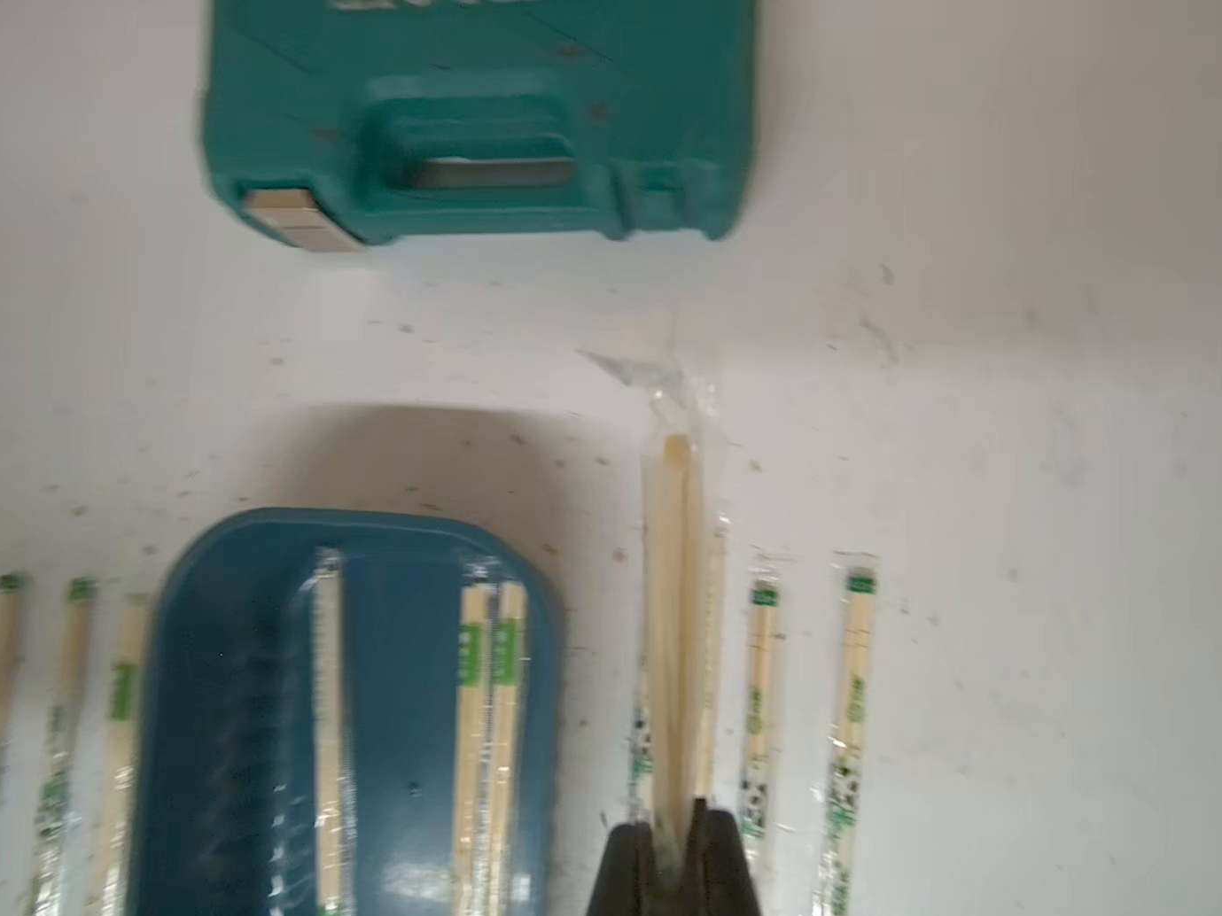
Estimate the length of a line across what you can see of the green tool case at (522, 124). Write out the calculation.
Real size ≈ 24.4 cm
Edges: (204, 124), (752, 124)
Apparent size = 752 − 204 = 548 px
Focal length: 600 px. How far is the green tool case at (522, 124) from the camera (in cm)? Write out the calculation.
Distance = focal length × real size / apparent size = 600 × 24.4 / 548 = 26.7 cm
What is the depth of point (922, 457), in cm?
28.3
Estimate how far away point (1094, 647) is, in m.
0.272
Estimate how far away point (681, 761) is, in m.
0.085
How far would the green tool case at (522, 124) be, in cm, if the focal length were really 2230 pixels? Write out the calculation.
Distance = focal length × real size / apparent size = 2230 × 24.4 / 548 = 99.3 cm
